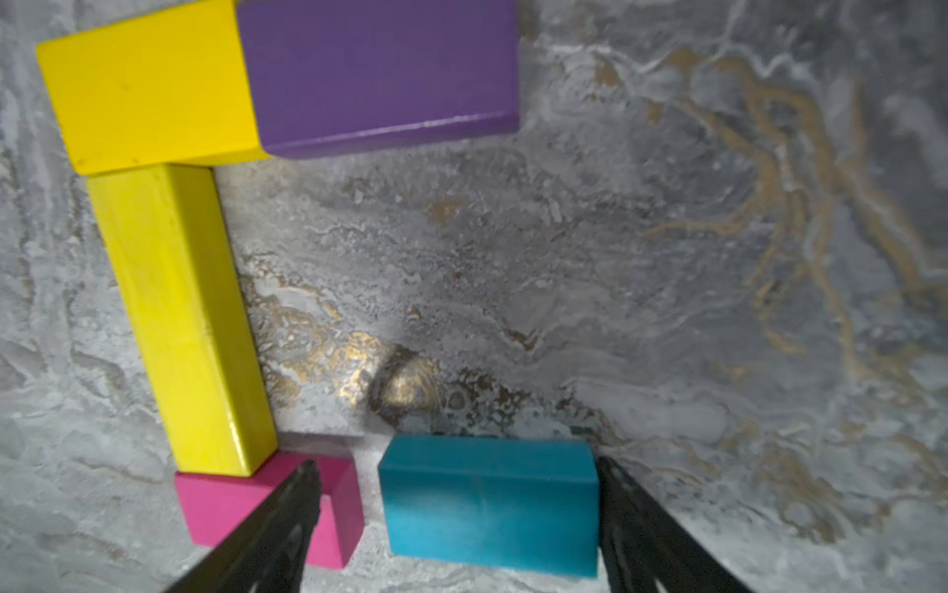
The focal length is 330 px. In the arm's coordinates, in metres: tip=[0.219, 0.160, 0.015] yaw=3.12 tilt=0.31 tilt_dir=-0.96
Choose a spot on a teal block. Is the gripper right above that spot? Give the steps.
Teal block: pixel (485, 501)
Where the gripper would land: (461, 479)
Offset right in the image ~ 0.007 m
Offset up in the image ~ 0.000 m
Image right, in the arm's axes = (cos(yaw), sin(yaw)) = (cos(3.12), sin(3.12)) = (-1.000, 0.022)
Image up, in the arm's axes = (-sin(yaw), cos(yaw)) = (-0.022, -1.000)
Move = offset right * image right + offset up * image up = 0.007 * (-1.000, 0.022) + 0.000 * (-0.022, -1.000) = (-0.007, 0.000) m
Target = tip + move = (0.219, 0.160) + (-0.007, 0.000) = (0.212, 0.160) m
Length of the move = sqrt((-0.007)**2 + 0.000**2) = 0.007 m
Lined up (within 0.02 m)? 0.007 < 0.02, so yes
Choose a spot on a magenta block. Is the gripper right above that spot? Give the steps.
Magenta block: pixel (218, 499)
Where the gripper would land: (461, 479)
Offset right in the image ~ -0.082 m
Offset up in the image ~ -0.019 m
Image right, in the arm's axes = (cos(yaw), sin(yaw)) = (cos(3.12), sin(3.12)) = (-1.000, 0.022)
Image up, in the arm's axes = (-sin(yaw), cos(yaw)) = (-0.022, -1.000)
Move = offset right * image right + offset up * image up = -0.082 * (-1.000, 0.022) + (-0.019) * (-0.022, -1.000) = (0.082, 0.017) m
Target = tip + move = (0.219, 0.160) + (0.082, 0.017) = (0.301, 0.177) m
Length of the move = sqrt(0.082**2 + 0.017**2) = 0.084 m
Lined up (within 0.02 m)? 0.084 >= 0.02, so no
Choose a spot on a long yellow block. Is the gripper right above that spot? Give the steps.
Long yellow block: pixel (156, 206)
Where the gripper would land: (461, 479)
Offset right in the image ~ -0.085 m
Offset up in the image ~ 0.070 m
Image right, in the arm's axes = (cos(yaw), sin(yaw)) = (cos(3.12), sin(3.12)) = (-1.000, 0.022)
Image up, in the arm's axes = (-sin(yaw), cos(yaw)) = (-0.022, -1.000)
Move = offset right * image right + offset up * image up = -0.085 * (-1.000, 0.022) + 0.070 * (-0.022, -1.000) = (0.083, -0.072) m
Target = tip + move = (0.219, 0.160) + (0.083, -0.072) = (0.302, 0.088) m
Length of the move = sqrt(0.083**2 + (-0.072)**2) = 0.110 m
Lined up (within 0.02 m)? 0.110 >= 0.02, so no
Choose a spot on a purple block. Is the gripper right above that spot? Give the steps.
Purple block: pixel (370, 75)
Where the gripper would land: (461, 479)
Offset right in the image ~ -0.019 m
Offset up in the image ~ 0.096 m
Image right, in the arm's axes = (cos(yaw), sin(yaw)) = (cos(3.12), sin(3.12)) = (-1.000, 0.022)
Image up, in the arm's axes = (-sin(yaw), cos(yaw)) = (-0.022, -1.000)
Move = offset right * image right + offset up * image up = -0.019 * (-1.000, 0.022) + 0.096 * (-0.022, -1.000) = (0.017, -0.096) m
Target = tip + move = (0.219, 0.160) + (0.017, -0.096) = (0.236, 0.064) m
Length of the move = sqrt(0.017**2 + (-0.096)**2) = 0.097 m
Lined up (within 0.02 m)? 0.097 >= 0.02, so no
